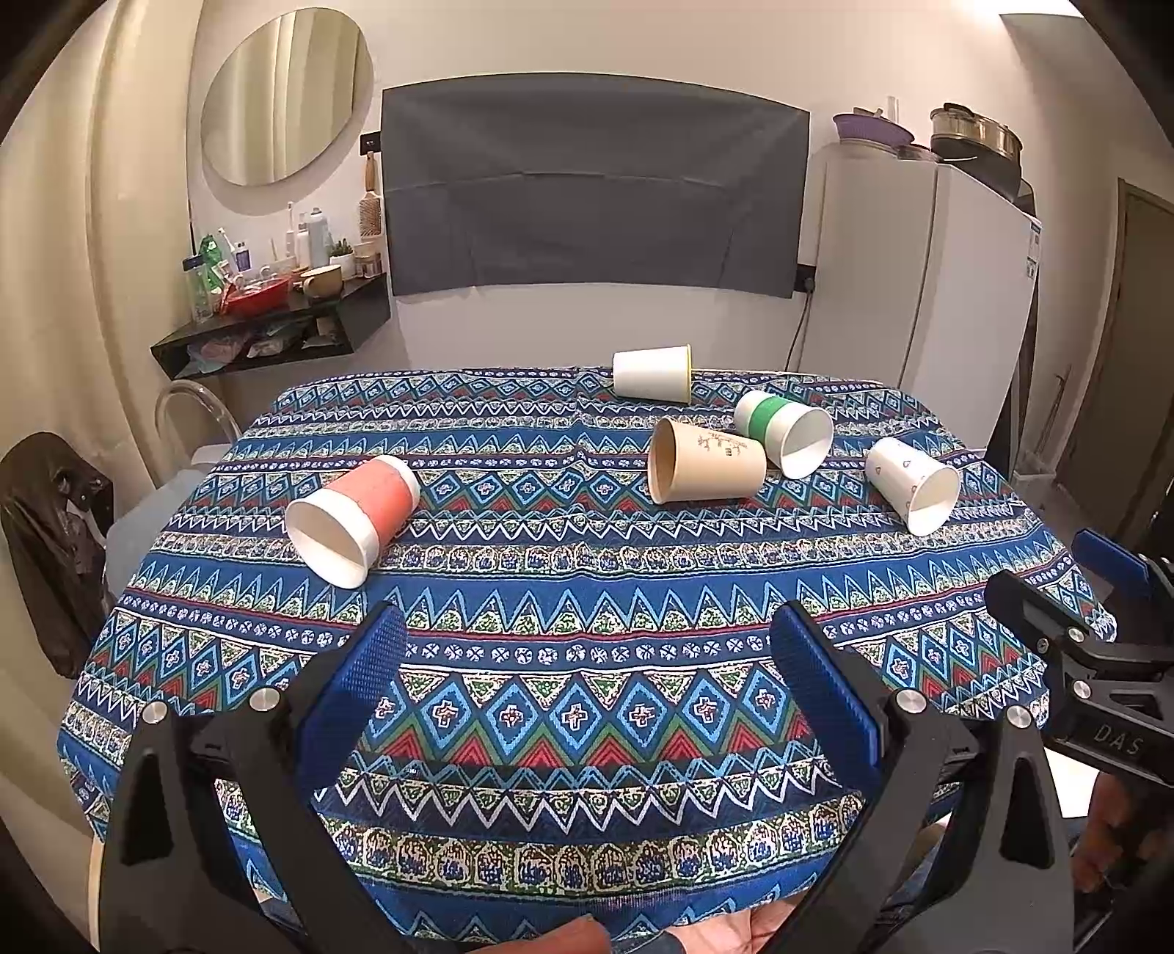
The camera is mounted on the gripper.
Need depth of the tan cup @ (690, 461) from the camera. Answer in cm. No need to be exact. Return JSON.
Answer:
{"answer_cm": 34}
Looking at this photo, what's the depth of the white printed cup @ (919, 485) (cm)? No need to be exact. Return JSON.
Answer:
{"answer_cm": 32}
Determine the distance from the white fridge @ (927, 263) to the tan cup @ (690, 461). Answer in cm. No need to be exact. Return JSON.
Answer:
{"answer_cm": 90}
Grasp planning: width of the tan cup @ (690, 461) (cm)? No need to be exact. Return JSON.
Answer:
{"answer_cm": 6}
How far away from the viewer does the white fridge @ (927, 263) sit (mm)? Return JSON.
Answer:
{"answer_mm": 702}
